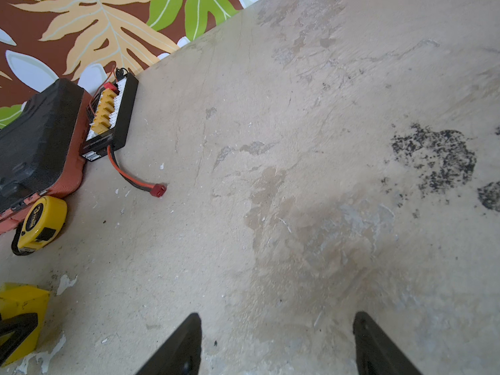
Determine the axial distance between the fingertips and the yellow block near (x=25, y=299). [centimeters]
Depth-wise, along the approach, the yellow block near (x=25, y=299) lies in front of the fingers by 10.0 centimeters.
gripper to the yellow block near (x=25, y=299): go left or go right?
To bring the tool in line with the yellow block near (x=25, y=299), nudge it left.
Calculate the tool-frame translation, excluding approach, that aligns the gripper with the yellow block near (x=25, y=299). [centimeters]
In gripper coordinates, pointing the fingers straight at the yellow block near (x=25, y=299) calls for a shift of 25.1 centimeters left and 10.0 centimeters down.
